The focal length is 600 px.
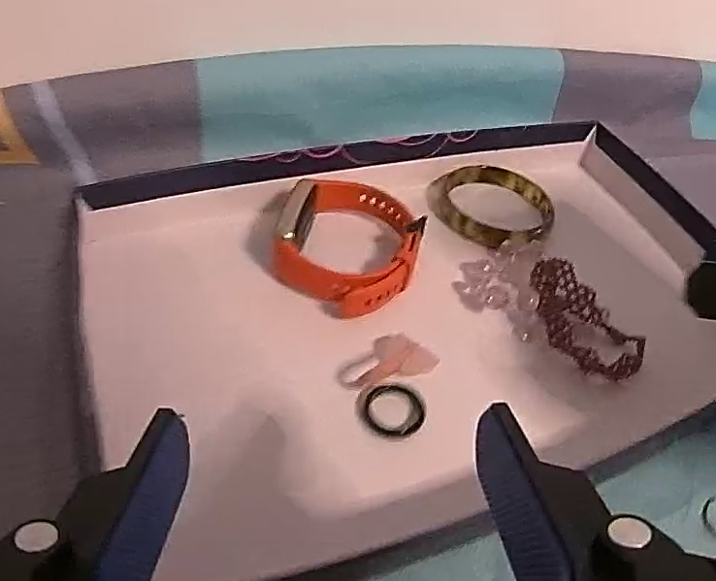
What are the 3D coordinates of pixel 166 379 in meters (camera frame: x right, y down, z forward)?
(-0.070, 0.033, 0.209)

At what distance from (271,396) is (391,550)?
7.9 centimetres

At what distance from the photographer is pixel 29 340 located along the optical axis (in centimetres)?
21.3

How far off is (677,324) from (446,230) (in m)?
0.12

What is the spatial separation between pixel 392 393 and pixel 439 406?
1.8cm

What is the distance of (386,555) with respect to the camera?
0.15 m

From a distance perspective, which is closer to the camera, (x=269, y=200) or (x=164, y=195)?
(x=164, y=195)

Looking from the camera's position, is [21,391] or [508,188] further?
[508,188]

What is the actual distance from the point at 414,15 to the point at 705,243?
0.22 metres

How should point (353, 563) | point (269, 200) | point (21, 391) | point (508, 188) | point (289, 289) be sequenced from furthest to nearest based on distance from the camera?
point (508, 188) > point (269, 200) > point (289, 289) > point (21, 391) > point (353, 563)

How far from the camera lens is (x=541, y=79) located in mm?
389

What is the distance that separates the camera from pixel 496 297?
258mm

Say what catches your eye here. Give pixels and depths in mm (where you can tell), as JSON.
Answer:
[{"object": "black ring", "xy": [393, 413]}, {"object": "shallow tray", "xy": [173, 319], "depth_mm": 230}]

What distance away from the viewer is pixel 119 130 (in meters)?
0.31

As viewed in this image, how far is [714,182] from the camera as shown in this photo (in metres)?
0.36

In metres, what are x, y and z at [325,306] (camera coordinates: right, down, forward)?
(-0.013, 0.006, 0.245)

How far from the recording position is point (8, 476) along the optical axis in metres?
0.17

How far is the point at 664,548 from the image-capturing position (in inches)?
2.80
